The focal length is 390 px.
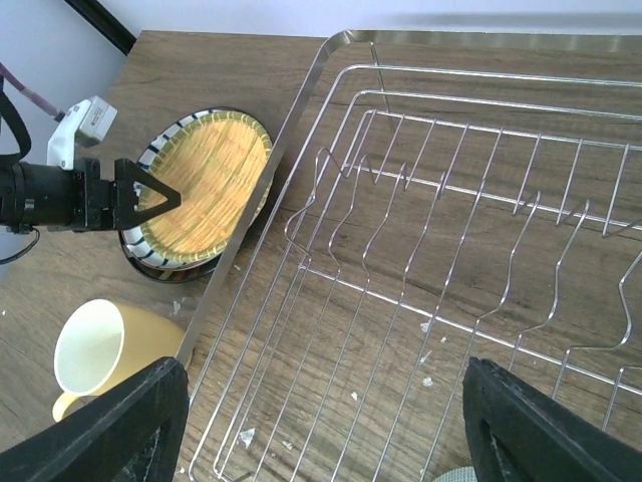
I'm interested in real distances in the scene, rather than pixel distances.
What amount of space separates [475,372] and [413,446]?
0.256 metres

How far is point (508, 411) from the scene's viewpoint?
7.2 centimetres

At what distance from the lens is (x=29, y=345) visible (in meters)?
0.516

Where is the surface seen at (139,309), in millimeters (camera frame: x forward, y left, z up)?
(364, 167, -64)

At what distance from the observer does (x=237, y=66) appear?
21.09 inches

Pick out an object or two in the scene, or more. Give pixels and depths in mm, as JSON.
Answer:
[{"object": "rack", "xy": [451, 251], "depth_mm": 341}, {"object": "mug", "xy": [95, 351], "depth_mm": 363}]

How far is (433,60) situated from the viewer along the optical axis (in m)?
0.414

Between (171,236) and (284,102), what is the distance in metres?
0.209

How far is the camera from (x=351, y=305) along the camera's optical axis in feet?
1.186

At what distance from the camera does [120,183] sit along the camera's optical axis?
14.27 inches

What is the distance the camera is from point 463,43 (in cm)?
28.5

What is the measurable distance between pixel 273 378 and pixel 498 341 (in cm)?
20.0

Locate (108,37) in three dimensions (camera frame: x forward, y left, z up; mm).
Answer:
(677, 367, 355)

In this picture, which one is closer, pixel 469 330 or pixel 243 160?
pixel 469 330

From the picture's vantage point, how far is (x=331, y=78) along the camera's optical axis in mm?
462

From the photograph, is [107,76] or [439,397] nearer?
[439,397]

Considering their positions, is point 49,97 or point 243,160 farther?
point 49,97

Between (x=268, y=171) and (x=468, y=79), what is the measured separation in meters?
0.234
